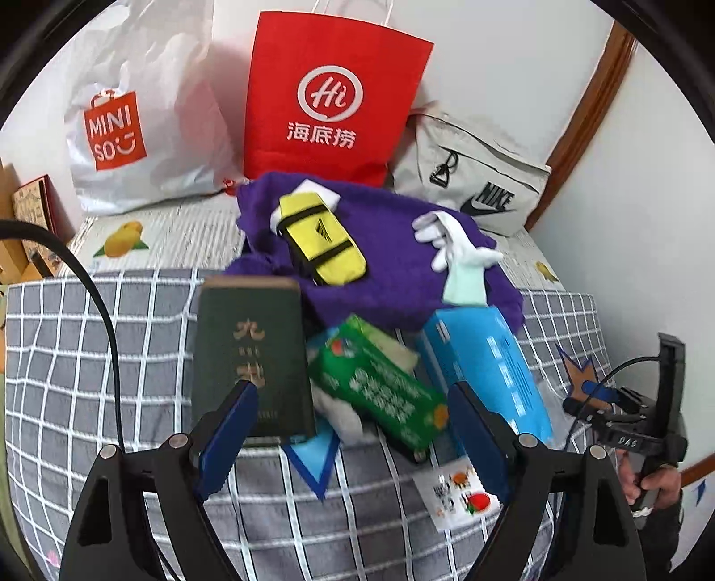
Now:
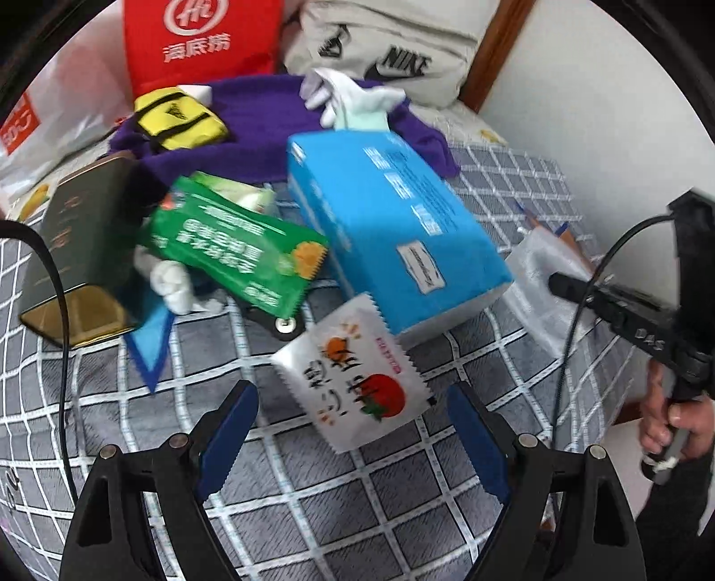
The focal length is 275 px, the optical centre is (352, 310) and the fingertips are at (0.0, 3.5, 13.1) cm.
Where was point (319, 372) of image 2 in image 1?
[445, 489]
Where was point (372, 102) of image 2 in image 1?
[478, 261]
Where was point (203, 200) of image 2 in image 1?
[372, 357]
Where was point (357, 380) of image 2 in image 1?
[467, 494]
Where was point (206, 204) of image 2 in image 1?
[375, 362]
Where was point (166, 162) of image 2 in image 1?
[327, 298]
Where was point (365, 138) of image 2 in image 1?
[484, 320]
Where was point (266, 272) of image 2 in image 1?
[415, 422]
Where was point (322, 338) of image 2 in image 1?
[452, 472]
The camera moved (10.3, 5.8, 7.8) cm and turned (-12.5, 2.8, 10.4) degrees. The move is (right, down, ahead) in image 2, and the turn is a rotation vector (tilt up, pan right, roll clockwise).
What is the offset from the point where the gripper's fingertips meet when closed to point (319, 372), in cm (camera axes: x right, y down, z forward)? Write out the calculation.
In image 1: (445, 489)
Lens distortion: too large to triangulate
Depth ≈ 13.1 cm
Right of the camera = (x − centre x) × depth / focal length = (319 − 352) × 13.1 / 275 = -1.6 cm
Down from the camera = (y − centre y) × depth / focal length = (372 − 310) × 13.1 / 275 = 3.0 cm
Offset = (right, down, depth) − fingertips = (-1.6, 3.0, 13.1) − (0.0, 3.5, 13.1) = (-1.6, -0.5, 0.0) cm
Between the fingers? yes
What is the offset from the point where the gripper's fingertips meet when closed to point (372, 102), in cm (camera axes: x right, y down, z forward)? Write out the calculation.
In image 1: (478, 261)
Lens distortion: too large to triangulate
Depth ≈ 22.4 cm
Right of the camera ≈ 2.1 cm
Down from the camera ≈ -21.6 cm
Offset = (right, down, depth) − fingertips = (2.1, -21.6, 22.4) − (0.0, 3.5, 13.1) = (2.1, -25.1, 9.3) cm
Between the fingers? no
